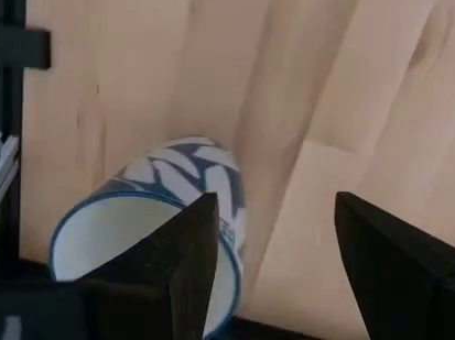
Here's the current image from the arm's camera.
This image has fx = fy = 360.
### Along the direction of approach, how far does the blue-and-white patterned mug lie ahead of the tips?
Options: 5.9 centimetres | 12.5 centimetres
5.9 centimetres

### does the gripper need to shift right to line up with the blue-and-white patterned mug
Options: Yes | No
No

